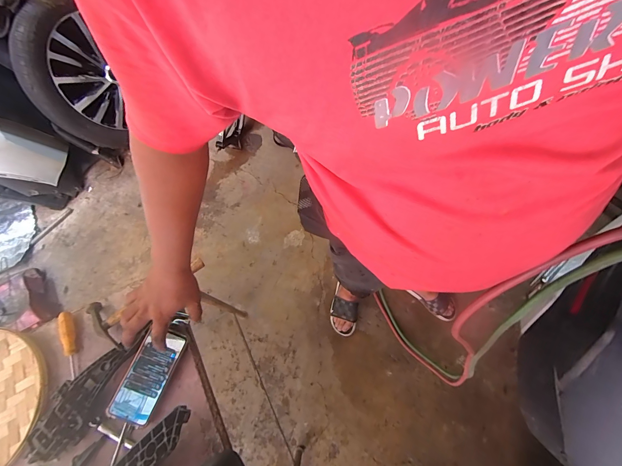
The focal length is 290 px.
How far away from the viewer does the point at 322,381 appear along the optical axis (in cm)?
115.8

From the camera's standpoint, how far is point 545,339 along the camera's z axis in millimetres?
778

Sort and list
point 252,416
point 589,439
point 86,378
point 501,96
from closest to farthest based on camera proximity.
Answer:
point 501,96 → point 86,378 → point 589,439 → point 252,416

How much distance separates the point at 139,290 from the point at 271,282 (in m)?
0.842

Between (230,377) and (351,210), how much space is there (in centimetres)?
111.2

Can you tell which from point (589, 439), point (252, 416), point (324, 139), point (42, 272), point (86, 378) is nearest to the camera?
point (324, 139)

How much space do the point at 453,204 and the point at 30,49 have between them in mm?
1595

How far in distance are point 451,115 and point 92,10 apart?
24.6 cm

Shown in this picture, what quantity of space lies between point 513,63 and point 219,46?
0.176m

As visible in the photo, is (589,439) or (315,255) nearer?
(589,439)

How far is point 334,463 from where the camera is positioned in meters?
1.033

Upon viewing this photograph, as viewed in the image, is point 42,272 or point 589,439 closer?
point 589,439

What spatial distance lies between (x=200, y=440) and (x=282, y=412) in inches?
26.89

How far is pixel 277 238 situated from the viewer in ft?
4.708

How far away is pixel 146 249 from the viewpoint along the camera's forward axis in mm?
1367

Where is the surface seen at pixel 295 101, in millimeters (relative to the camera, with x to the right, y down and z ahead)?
(-11, -93, 205)

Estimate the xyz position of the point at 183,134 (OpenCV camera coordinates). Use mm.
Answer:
(-142, -110, 325)

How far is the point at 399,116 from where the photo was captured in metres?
0.192

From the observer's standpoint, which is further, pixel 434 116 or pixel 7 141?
pixel 7 141

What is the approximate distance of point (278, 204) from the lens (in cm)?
150.4

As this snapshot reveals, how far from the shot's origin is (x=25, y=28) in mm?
1072

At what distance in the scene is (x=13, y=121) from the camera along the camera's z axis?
1215 mm

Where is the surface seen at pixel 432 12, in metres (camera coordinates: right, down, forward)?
(0.061, -0.111, 0.147)
